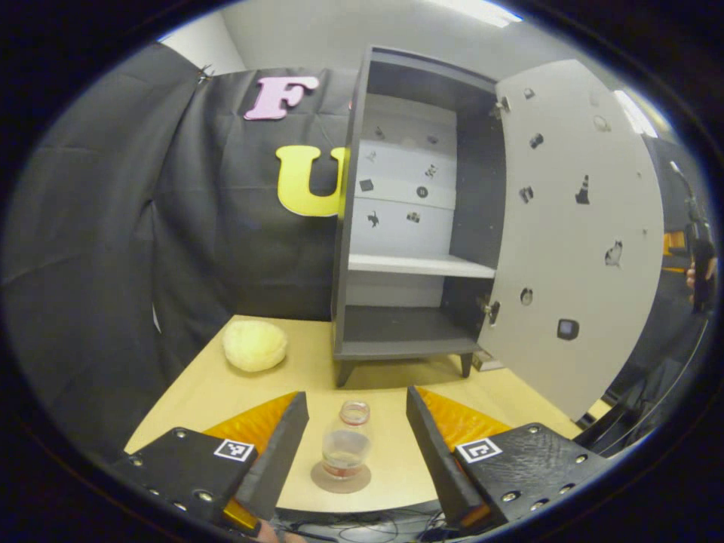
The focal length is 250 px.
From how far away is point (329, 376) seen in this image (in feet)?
1.888

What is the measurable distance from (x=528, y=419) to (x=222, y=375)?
0.782 metres

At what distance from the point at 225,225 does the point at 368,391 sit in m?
0.808

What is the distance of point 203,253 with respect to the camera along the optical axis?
0.798 meters

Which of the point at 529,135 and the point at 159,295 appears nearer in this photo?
the point at 529,135

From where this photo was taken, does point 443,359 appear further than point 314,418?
Yes

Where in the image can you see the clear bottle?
(346, 450)

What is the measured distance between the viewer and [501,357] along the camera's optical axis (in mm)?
442

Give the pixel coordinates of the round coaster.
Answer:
[341,486]

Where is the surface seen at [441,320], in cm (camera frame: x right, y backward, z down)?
(23.2, -66.3, 16.3)

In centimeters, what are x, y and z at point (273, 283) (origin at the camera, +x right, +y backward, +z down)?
(-33.8, -87.5, 5.0)

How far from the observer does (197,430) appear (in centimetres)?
28.9

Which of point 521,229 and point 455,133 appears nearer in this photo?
point 521,229

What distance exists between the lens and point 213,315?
2.825 feet

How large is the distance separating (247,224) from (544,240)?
90.8 cm

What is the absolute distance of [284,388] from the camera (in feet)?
1.661

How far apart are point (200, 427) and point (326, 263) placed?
0.734 metres

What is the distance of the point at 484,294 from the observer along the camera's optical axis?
55.7cm

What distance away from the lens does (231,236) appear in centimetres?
81.7
